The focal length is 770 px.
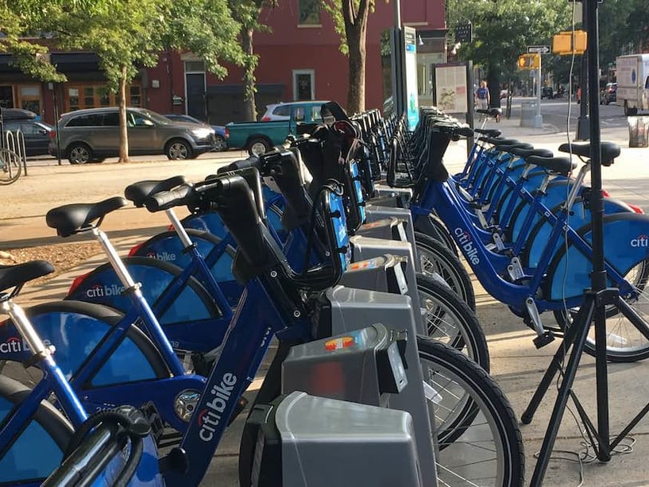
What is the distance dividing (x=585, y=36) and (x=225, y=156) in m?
21.1

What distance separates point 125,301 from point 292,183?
158 centimetres

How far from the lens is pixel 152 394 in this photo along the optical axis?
3.25 meters

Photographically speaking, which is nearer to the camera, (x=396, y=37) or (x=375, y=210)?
(x=375, y=210)

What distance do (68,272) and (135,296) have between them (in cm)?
478

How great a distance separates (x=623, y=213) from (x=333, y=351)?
107 inches

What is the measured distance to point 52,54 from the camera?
32.2 metres

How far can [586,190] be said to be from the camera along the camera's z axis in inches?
160

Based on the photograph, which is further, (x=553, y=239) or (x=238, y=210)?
(x=553, y=239)

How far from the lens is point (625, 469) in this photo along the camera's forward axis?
3249 millimetres

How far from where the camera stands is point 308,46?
34040 millimetres

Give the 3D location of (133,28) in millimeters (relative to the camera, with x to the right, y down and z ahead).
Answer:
(-4616, -5194, 18749)

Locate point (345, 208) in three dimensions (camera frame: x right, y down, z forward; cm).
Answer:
(10, -16, 353)

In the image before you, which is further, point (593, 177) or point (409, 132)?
point (409, 132)

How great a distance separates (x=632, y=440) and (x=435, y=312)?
1.08 meters

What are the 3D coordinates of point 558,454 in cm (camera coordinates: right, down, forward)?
(104, 94, 343)

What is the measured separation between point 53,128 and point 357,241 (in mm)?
22795

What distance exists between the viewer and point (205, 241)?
4.64 metres

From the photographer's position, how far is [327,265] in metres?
2.68

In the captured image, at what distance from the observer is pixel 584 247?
4271 mm

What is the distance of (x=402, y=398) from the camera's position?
2.44m

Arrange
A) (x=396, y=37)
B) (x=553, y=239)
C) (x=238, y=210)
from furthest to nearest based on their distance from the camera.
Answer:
(x=396, y=37) > (x=553, y=239) > (x=238, y=210)

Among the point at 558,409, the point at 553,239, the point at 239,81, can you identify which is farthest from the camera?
the point at 239,81
